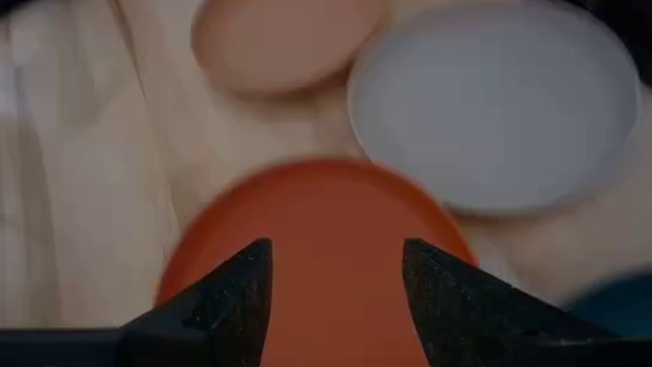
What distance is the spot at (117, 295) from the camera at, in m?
0.28
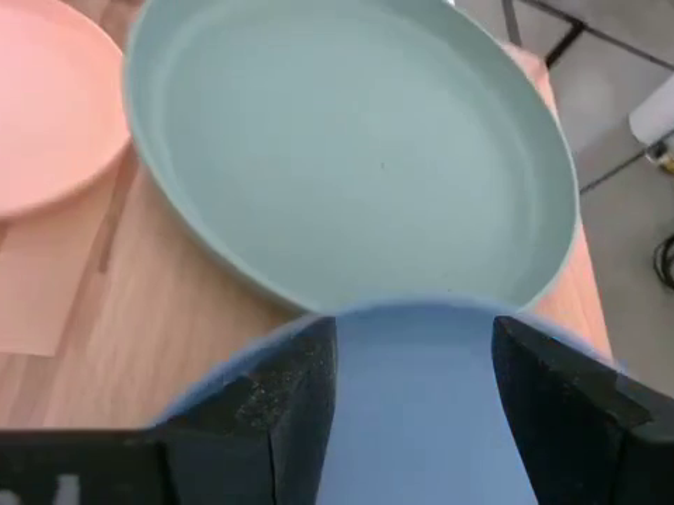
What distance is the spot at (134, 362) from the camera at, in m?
0.27
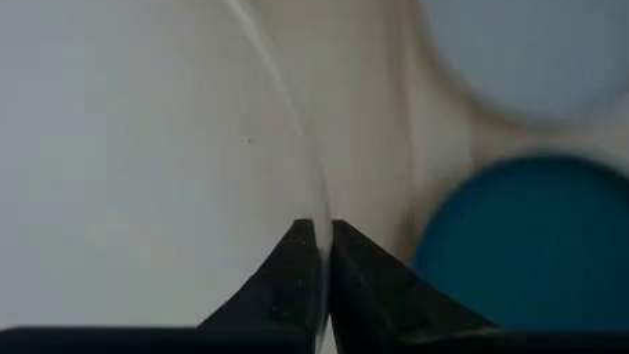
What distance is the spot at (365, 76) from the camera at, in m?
0.31
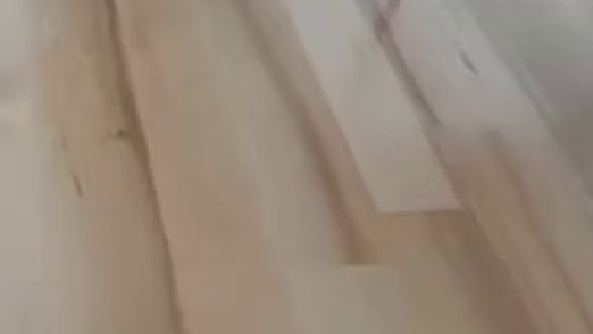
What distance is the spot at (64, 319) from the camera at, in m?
0.24
